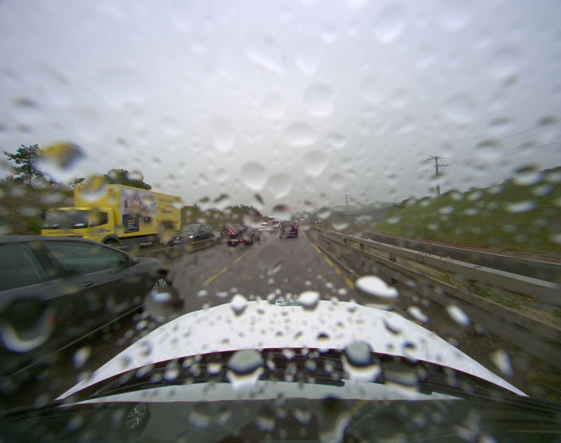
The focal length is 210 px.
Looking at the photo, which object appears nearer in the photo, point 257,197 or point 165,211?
point 257,197

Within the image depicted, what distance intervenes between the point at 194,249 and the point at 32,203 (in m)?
21.9

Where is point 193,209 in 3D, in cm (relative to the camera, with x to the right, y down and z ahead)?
(-2371, -265, 5477)

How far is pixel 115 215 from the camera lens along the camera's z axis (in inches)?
457

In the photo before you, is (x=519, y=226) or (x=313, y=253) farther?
(x=313, y=253)

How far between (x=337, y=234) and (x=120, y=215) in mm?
12062

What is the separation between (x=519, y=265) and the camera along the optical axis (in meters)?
1.77

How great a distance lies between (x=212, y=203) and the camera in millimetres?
12599

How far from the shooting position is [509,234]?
1.83 metres

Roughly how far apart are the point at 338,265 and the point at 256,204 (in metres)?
7.49

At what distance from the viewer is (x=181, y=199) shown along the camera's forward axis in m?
17.7

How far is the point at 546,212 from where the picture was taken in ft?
5.36

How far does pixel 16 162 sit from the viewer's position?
36.6 metres

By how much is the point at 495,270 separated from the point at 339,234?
711cm

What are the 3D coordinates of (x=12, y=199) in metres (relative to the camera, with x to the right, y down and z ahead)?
(-24.68, -1.83, 19.03)

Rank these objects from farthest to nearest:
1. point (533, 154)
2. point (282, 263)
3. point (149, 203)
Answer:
point (149, 203) → point (282, 263) → point (533, 154)

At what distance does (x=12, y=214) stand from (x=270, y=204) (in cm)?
2286

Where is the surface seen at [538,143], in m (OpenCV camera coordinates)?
(2.03, -0.61, 1.68)

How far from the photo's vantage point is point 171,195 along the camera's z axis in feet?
53.7

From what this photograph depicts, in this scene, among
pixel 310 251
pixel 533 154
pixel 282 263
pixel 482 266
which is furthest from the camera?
pixel 310 251

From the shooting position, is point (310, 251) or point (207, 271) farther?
point (207, 271)

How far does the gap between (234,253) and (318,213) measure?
15495 millimetres

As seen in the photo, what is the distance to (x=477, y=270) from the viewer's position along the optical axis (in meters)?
2.42
